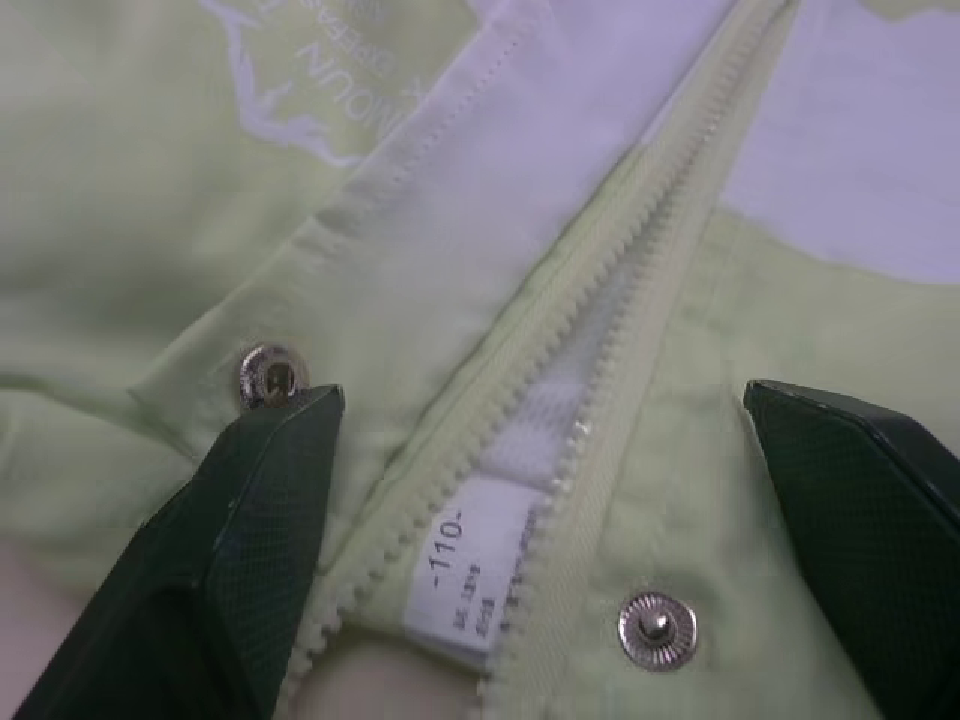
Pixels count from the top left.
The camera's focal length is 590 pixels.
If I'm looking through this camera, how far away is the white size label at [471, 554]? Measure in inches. approximately 3.6 inches
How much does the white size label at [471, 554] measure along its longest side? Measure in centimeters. approximately 2.7 centimeters
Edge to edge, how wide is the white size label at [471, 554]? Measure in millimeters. approximately 15 millimeters
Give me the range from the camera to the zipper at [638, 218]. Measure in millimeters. approximately 115 millimeters
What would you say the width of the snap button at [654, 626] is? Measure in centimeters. approximately 1.1 centimeters
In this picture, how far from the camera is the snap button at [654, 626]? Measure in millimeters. approximately 85 millimeters
